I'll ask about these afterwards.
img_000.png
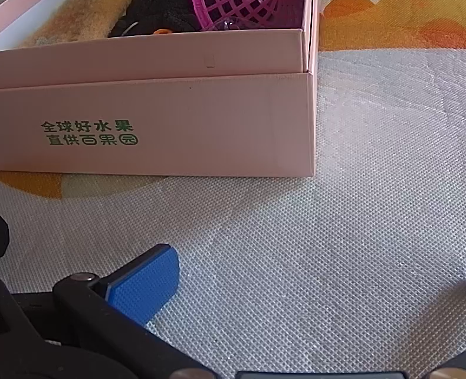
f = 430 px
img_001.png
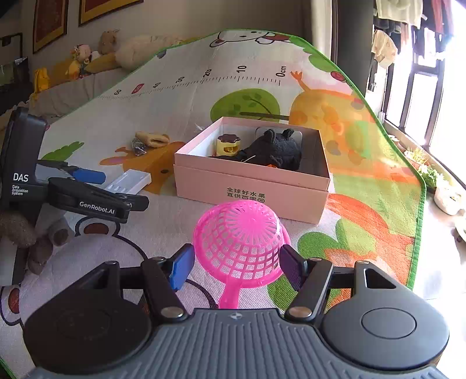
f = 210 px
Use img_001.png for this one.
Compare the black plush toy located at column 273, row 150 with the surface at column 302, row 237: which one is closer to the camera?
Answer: The surface at column 302, row 237.
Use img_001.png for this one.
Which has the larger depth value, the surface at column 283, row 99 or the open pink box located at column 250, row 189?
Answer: The surface at column 283, row 99.
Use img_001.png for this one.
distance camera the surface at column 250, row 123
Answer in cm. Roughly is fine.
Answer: 41 cm.
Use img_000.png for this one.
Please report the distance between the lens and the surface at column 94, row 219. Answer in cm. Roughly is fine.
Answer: 18 cm.
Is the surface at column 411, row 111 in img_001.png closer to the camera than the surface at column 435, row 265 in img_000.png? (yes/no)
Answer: No.
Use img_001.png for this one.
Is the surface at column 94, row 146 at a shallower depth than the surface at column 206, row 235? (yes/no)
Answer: No.
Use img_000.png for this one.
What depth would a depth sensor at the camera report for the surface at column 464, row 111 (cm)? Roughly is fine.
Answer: 20 cm.
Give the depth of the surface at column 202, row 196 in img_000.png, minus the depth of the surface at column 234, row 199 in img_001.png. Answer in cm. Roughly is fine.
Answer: -10 cm.
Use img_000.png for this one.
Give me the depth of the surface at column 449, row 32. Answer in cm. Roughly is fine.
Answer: 27 cm.
